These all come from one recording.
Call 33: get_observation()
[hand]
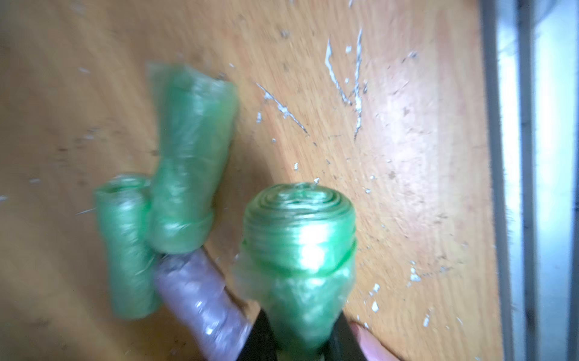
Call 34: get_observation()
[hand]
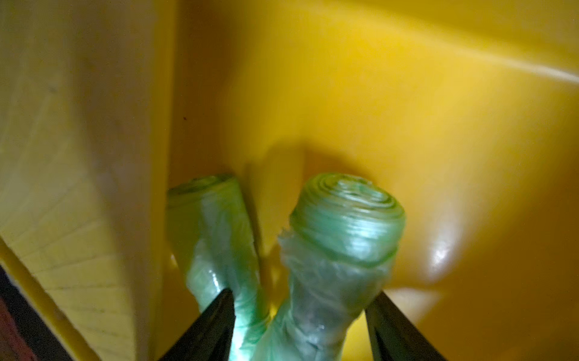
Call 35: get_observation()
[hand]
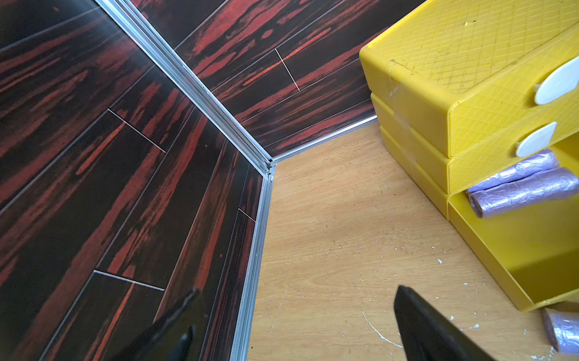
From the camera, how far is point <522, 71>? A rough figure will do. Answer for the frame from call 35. Close to 0.17 meters.
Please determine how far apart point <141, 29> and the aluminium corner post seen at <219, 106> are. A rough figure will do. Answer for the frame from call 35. Estimated: 0.20 meters.
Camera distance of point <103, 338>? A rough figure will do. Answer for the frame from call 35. Its depth is about 0.28 meters.
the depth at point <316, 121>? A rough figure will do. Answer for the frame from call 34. Estimated at 0.08 meters.
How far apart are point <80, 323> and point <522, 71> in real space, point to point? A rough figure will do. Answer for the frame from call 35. My estimate is 0.55 meters.
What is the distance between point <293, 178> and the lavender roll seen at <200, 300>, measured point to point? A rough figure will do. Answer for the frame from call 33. It's about 0.10 meters.
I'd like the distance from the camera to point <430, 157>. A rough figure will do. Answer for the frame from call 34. Roughly 0.08 meters.
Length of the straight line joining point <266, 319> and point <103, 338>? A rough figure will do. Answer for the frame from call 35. It comes to 0.25 meters.
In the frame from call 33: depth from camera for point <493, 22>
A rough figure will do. I'd say 0.11 meters.
